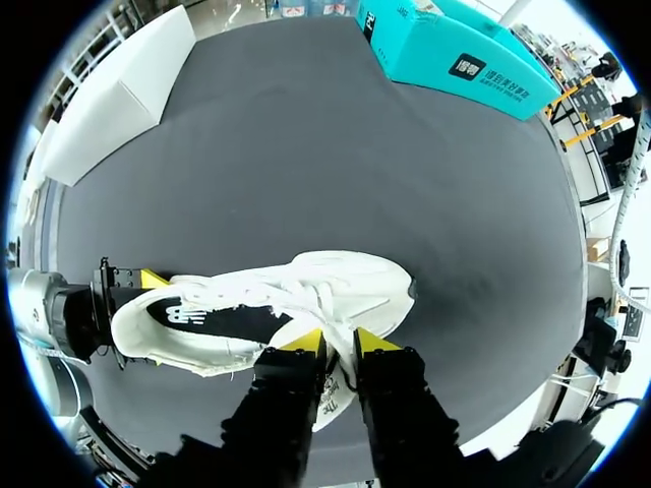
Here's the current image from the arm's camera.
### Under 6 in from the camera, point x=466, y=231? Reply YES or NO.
NO.

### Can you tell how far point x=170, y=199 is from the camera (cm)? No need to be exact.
~21 cm.

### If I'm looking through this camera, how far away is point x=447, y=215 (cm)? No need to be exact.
~26 cm.

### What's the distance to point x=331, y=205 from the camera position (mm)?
~237 mm.

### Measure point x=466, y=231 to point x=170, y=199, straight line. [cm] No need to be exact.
~40 cm.

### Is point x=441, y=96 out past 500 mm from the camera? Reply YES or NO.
NO.

